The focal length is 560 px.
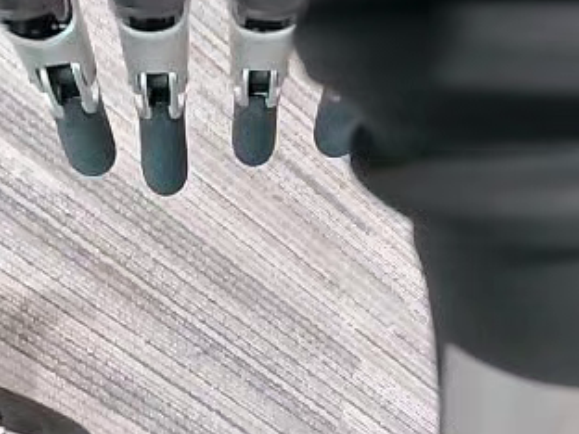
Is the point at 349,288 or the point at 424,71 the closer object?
the point at 424,71

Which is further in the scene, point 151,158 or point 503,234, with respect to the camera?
point 151,158

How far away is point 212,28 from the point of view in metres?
0.516

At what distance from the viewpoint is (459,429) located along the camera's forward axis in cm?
6.9

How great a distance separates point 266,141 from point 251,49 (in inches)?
1.65

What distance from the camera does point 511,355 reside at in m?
0.063

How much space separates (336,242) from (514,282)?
476mm

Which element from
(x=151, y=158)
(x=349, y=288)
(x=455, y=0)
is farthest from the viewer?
(x=349, y=288)

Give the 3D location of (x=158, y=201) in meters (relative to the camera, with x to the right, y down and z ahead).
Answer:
(-0.109, -0.014, 0.454)

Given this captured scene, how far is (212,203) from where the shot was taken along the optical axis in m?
0.478

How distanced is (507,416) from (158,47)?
106mm

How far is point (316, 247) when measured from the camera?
522mm

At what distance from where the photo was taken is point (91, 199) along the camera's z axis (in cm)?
42.5

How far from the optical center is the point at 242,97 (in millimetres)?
163

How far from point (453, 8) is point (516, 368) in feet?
0.125

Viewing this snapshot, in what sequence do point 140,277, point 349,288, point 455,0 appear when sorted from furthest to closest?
point 349,288, point 140,277, point 455,0

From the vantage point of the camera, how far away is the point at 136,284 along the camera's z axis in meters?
0.427

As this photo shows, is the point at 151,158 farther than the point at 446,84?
Yes

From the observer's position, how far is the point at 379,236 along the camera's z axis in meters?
0.563

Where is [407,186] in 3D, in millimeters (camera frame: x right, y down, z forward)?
(12, -3, 60)

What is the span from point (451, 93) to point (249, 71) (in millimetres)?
106

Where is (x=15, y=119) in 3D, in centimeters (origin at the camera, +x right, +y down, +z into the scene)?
(-21.0, -7.6, 40.7)

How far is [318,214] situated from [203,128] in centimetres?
13.3
